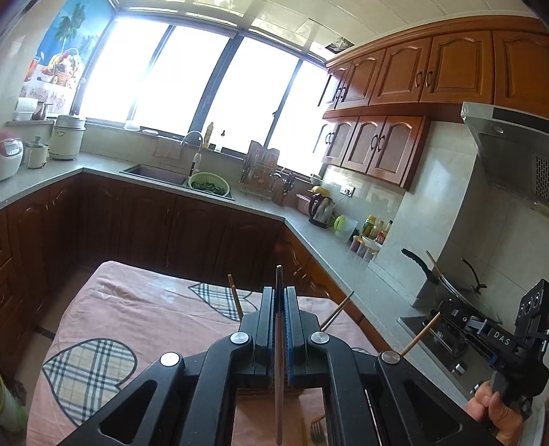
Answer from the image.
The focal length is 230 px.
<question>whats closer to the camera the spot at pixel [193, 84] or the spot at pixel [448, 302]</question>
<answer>the spot at pixel [448, 302]</answer>
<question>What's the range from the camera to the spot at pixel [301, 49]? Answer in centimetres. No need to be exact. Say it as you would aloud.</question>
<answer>one hundred sixty-five centimetres</answer>
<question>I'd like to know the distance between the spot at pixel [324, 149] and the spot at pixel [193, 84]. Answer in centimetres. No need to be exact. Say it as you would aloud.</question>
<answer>one hundred twenty-five centimetres</answer>
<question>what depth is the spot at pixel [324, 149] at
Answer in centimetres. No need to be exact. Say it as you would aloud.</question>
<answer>one hundred eighty-three centimetres</answer>
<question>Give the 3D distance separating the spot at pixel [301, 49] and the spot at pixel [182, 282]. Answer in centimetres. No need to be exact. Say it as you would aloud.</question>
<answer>two hundred thirteen centimetres</answer>
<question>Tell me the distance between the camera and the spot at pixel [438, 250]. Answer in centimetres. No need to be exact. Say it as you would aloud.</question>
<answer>eighty-one centimetres</answer>
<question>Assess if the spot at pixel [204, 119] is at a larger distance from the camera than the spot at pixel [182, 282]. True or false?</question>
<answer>true</answer>
